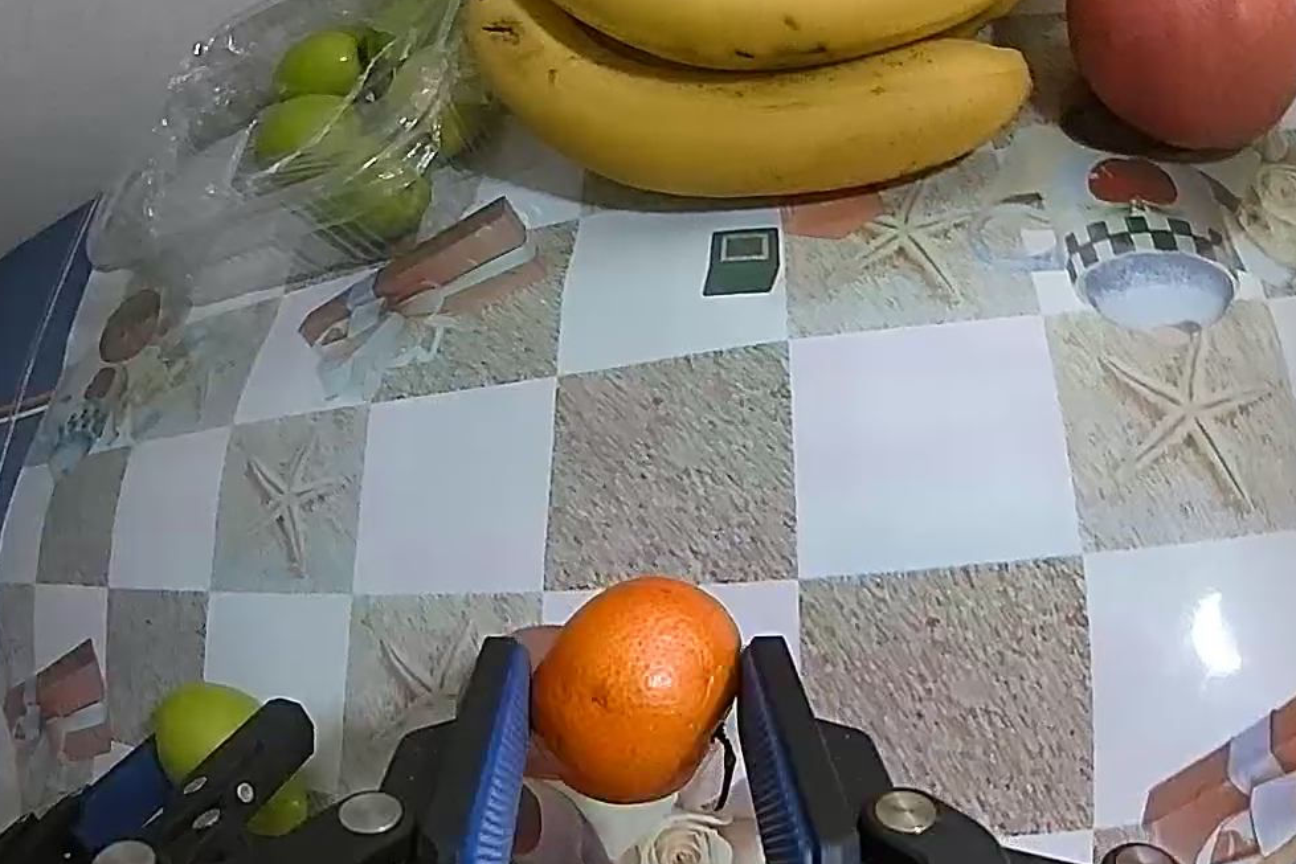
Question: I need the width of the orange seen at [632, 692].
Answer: 2.7 centimetres

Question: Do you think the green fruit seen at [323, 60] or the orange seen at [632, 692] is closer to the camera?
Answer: the orange

